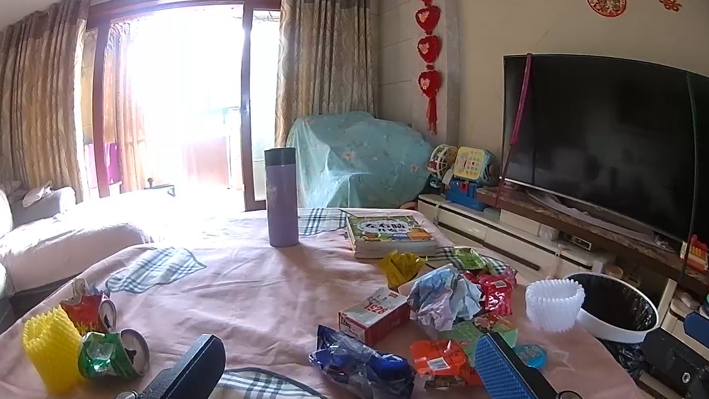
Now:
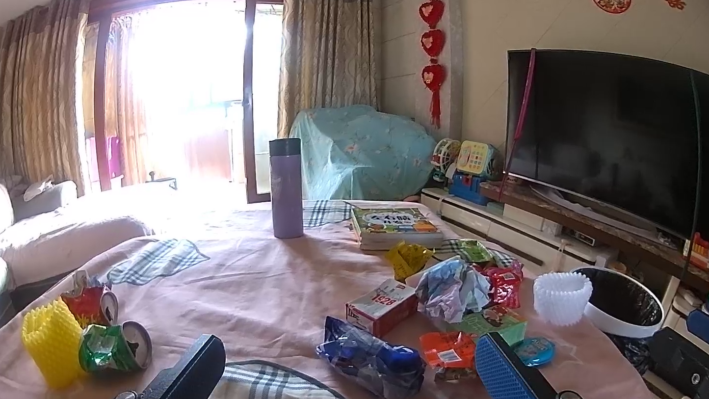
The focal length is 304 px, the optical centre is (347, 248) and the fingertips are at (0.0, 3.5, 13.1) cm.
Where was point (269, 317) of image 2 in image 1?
[264, 326]
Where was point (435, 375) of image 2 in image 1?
[425, 382]
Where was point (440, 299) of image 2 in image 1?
[431, 308]
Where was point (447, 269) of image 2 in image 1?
[438, 277]
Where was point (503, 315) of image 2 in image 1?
[494, 323]
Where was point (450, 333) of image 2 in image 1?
[440, 342]
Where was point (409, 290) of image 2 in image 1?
[401, 298]
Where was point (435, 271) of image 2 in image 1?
[426, 280]
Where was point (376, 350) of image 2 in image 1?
[366, 358]
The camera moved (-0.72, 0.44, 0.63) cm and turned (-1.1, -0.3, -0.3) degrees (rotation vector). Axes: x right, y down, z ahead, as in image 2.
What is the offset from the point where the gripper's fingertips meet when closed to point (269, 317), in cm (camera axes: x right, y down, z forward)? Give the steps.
In image 1: (264, 326)
Lens distortion: small
Corrected for the turn = (264, 326) rotated by (1.1, 0.3, 0.3) degrees = (266, 319)
Parallax in x = 266 - 269 = -3 px, too small to triangulate
Depth by eye ≈ 35.6 cm
Right of the camera ≈ -9.6 cm
Down from the camera ≈ 8.4 cm
Offset = (right, down, depth) - fingertips = (-9.6, 8.4, 35.6) - (0.0, 3.5, 13.1) = (-9.6, 4.9, 22.5) cm
If I closed now, would that point be between the fingertips? no
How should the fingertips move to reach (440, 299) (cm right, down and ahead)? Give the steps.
In image 1: (431, 308)
Lens distortion: small
Corrected for the turn = (431, 308) rotated by (1.1, 0.3, 0.3) degrees = (432, 302)
Parallax in x = 432 - 440 = -8 px, too small to triangulate
Depth by eye ≈ 30.6 cm
Right of the camera ≈ 9.8 cm
Down from the camera ≈ 5.3 cm
Offset = (right, down, depth) - fingertips = (9.8, 5.3, 30.6) - (0.0, 3.5, 13.1) = (9.8, 1.8, 17.5) cm
If I closed now, would that point be between the fingertips? no
